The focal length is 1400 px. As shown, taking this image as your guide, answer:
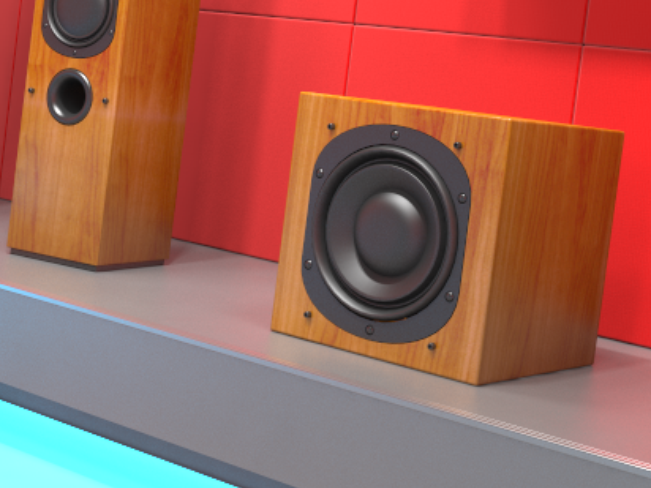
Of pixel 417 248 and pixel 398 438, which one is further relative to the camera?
pixel 417 248

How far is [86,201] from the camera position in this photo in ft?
8.01

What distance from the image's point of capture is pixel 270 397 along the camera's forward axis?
187 cm

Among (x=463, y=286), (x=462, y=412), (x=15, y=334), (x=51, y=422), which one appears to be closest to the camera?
(x=462, y=412)

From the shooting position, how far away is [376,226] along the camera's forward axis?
1.98 metres

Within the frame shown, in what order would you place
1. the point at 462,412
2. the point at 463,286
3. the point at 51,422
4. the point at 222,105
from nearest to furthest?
1. the point at 462,412
2. the point at 463,286
3. the point at 51,422
4. the point at 222,105

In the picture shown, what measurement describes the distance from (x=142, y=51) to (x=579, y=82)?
0.77 metres

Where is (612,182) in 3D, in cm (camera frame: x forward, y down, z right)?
(212, -9, 43)

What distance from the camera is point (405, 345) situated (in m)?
1.96

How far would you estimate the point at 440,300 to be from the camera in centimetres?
192

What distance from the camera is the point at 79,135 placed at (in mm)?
2443

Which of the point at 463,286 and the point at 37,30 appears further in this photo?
the point at 37,30

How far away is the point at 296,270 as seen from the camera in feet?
6.79

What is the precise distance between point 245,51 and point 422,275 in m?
1.12

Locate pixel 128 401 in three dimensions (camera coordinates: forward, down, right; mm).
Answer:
(2032, 226, -283)

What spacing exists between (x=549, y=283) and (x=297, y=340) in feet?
1.22

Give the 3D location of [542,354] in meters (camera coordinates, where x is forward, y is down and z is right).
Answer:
(2.03, 0.16, 0.31)

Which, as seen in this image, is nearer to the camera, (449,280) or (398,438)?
(398,438)

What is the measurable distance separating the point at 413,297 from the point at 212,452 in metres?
0.35

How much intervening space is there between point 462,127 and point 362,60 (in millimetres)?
876

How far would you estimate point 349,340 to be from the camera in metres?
2.02

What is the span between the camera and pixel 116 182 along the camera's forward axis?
96.3 inches

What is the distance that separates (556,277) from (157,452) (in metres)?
0.71
